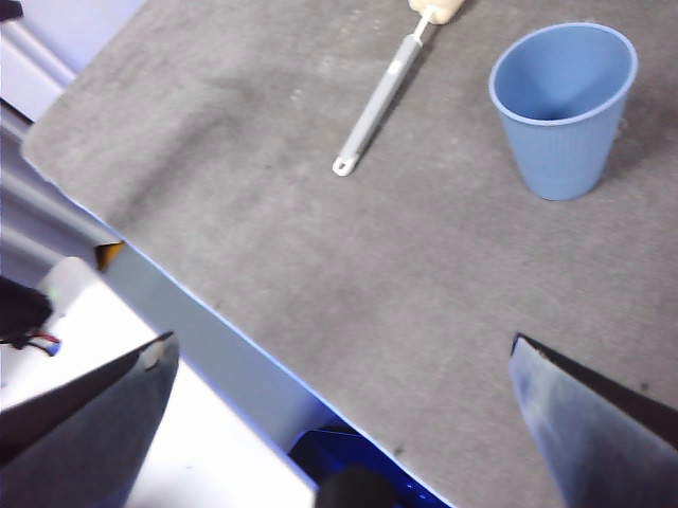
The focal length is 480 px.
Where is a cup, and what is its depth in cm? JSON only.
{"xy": [561, 84], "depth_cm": 34.3}
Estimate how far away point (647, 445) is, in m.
0.069
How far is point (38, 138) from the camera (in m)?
0.742
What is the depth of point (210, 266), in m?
0.482
